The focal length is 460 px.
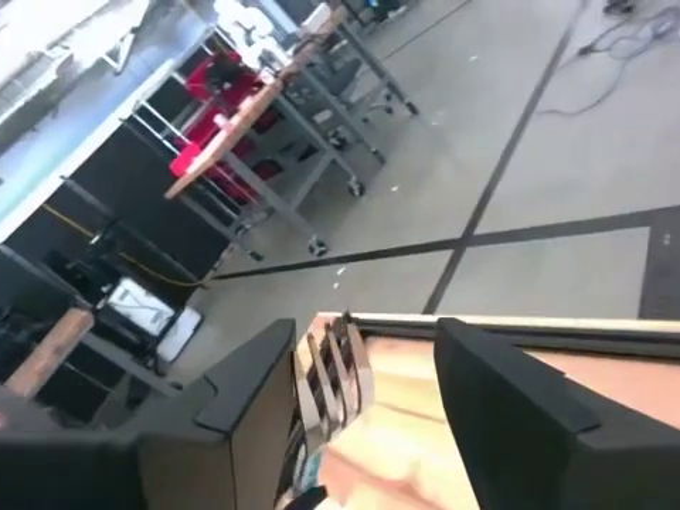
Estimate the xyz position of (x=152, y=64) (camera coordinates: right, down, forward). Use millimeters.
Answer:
(-2026, -2052, 4847)

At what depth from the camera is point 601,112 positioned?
2059 mm

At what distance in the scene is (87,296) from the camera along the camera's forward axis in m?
3.921

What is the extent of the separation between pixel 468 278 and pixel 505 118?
119.8 centimetres

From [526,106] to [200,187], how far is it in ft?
10.002

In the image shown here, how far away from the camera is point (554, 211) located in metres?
1.856

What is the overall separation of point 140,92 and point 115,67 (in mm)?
384

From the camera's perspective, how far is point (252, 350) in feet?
0.272

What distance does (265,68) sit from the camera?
315.9cm

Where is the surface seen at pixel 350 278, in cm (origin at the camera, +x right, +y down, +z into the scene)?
(5.8, 13.7, 269.2)

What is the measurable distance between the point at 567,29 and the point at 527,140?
3.380 ft

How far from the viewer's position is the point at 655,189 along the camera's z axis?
157.9cm

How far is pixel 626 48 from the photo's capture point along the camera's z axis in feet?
7.372

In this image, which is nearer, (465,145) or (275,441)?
(275,441)

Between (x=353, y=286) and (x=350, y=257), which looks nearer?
(x=353, y=286)

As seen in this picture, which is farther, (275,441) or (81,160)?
(81,160)

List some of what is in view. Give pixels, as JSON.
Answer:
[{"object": "silver fork", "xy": [333, 371]}]

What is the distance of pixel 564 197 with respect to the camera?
1866 millimetres
